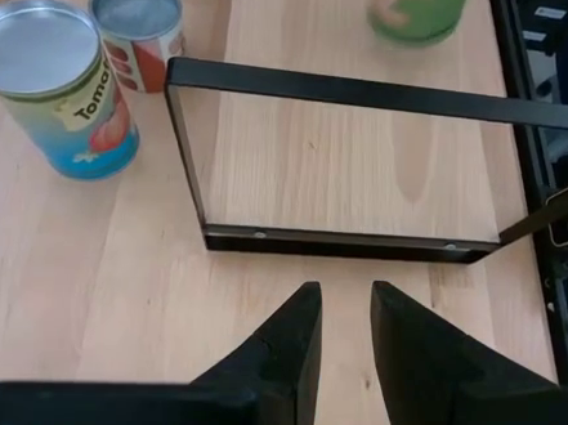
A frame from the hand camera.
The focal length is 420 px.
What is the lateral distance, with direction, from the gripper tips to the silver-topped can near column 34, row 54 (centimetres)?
Approximately 16 cm to the left.
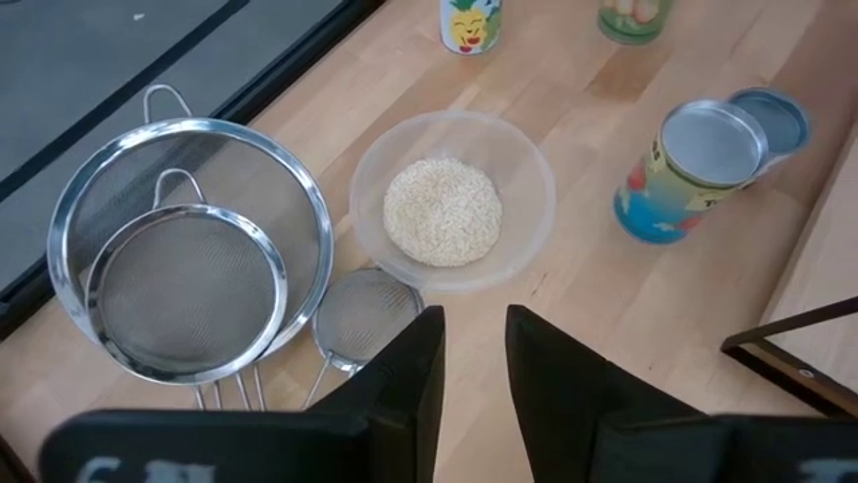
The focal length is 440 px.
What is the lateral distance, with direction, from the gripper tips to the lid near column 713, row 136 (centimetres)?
Approximately 18 cm to the right.
